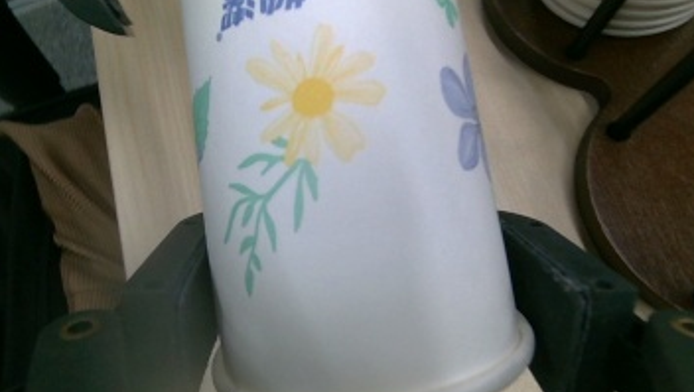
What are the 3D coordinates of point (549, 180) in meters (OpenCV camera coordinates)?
(0.080, -0.006, 0.175)

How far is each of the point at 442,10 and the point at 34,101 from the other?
462 mm

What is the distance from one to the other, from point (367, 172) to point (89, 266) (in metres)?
0.248

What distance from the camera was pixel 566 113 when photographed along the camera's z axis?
0.607ft

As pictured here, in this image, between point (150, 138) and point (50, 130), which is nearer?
point (150, 138)

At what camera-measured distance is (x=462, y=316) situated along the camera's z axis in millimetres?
56

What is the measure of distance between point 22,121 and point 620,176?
42.6 cm

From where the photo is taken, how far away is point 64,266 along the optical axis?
0.789 feet

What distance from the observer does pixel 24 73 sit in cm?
37.2

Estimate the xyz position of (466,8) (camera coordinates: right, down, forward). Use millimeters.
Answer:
(55, -87, 206)

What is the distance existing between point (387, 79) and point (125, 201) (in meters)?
0.163

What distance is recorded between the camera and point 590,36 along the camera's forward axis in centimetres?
16.8

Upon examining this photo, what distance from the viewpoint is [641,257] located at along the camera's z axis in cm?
15.3

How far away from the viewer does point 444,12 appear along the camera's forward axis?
65mm

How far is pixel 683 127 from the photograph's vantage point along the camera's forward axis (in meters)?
0.168

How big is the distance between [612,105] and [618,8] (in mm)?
36

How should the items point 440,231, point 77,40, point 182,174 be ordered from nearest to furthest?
1. point 440,231
2. point 182,174
3. point 77,40

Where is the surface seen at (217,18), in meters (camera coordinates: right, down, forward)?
(-0.019, -0.026, 0.062)

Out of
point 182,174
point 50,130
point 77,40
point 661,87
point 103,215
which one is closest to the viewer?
point 661,87

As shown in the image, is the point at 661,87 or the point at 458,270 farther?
the point at 661,87

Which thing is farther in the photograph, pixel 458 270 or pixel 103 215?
pixel 103 215

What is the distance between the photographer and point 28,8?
1.129 metres
